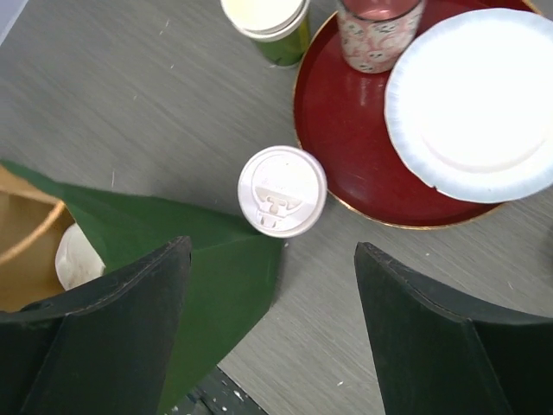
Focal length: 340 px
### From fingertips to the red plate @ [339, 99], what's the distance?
The distance separating the red plate from the fingertips is 333 mm.

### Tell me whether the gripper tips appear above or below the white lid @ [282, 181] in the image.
The gripper tips appear below the white lid @ [282, 181] in the image.

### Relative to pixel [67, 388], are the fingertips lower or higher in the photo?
In the photo, the fingertips appear higher than pixel [67, 388].

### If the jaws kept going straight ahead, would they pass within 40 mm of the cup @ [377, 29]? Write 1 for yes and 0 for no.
0

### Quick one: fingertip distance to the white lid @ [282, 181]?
The white lid @ [282, 181] is located 184 mm from the end effector's fingertips.

